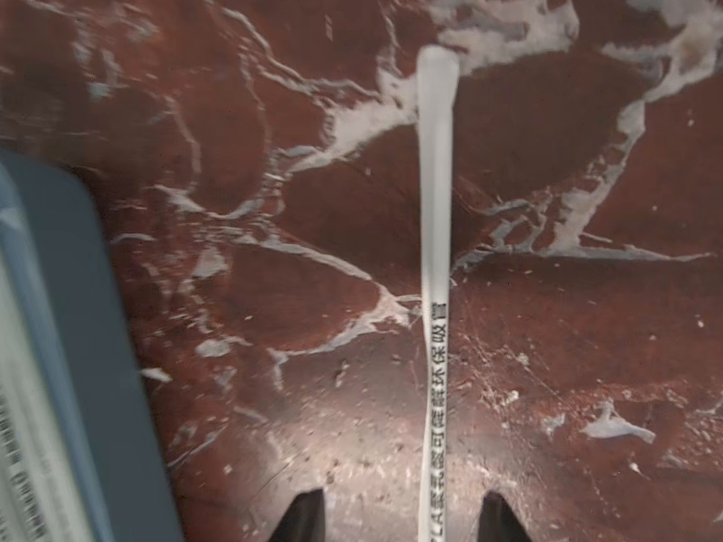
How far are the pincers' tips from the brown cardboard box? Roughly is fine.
This photo doesn't show any brown cardboard box.
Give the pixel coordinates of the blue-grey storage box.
<95, 311>
